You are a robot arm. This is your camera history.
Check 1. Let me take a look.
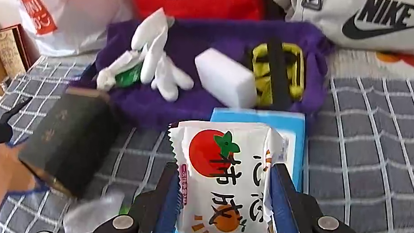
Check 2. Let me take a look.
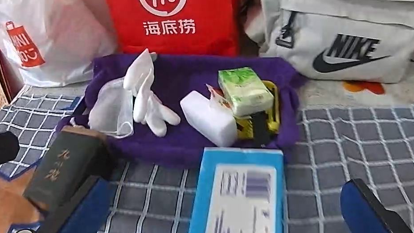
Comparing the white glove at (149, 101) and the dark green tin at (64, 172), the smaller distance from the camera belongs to the dark green tin.
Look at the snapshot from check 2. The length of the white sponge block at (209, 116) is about 0.091 metres.
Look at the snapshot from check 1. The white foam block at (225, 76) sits 0.309 metres from the camera.
